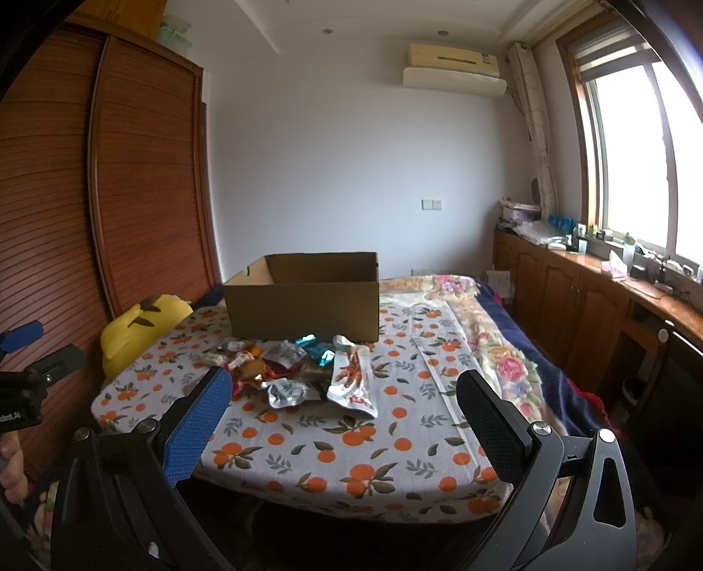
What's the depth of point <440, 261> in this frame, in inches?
It's roughly 89.1 inches from the lens.

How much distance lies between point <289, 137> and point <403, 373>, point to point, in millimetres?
I get 2192 millimetres.

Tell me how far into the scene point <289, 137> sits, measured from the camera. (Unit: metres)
Approximately 1.986 metres.

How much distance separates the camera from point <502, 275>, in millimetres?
That's 1904 millimetres.

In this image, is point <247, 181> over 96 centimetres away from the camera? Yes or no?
Yes

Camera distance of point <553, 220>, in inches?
59.6 inches.

